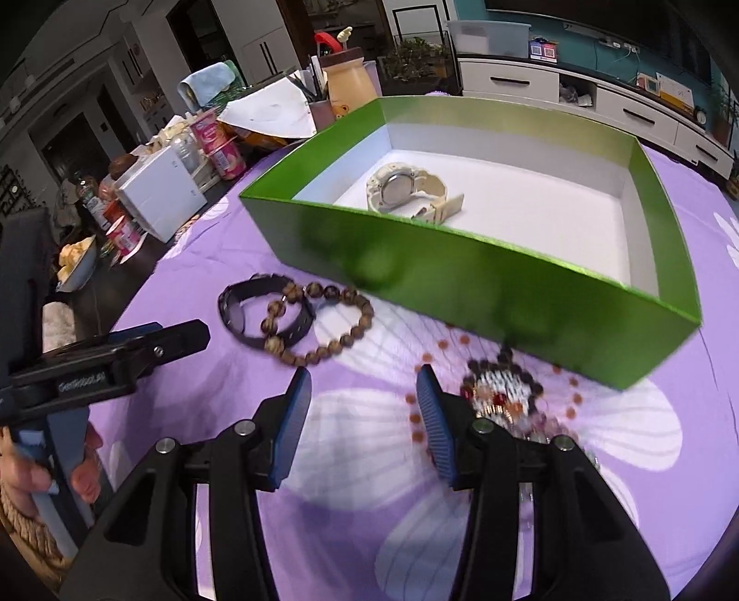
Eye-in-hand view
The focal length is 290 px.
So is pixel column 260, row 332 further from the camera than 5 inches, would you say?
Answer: Yes
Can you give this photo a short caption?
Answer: Two black grippers reach over a purple floral tablecloth scattered with beaded jewelry.
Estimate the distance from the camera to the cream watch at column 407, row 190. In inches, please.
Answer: Close to 8.9 inches.
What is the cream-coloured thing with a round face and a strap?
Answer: A wristwatch
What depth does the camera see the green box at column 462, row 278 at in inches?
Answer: Roughly 4.8 inches from the viewpoint.
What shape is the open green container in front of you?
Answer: It is rectangular, with an open top.
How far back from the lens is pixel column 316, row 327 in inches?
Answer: I'd estimate 7.3 inches.
